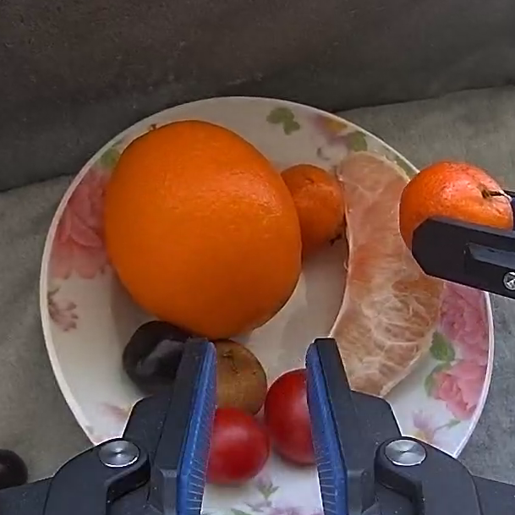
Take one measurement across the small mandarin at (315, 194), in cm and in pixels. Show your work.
Physical span ≈ 3.4 cm
Endpoints: (306, 164), (330, 244)
Span in the image = √((330 - 306)² + (244 - 164)²) = 84 px
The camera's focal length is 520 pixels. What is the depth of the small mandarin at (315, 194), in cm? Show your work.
Distance = focal length × physical span / span in the image = 520 × 3.4 / 84 = 21.0 cm
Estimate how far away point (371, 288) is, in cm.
19.9
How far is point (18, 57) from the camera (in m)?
0.152
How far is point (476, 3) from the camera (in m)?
0.240
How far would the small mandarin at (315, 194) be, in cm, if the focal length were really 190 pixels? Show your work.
Distance = focal length × physical span / span in the image = 190 × 3.4 / 84 = 7.7 cm
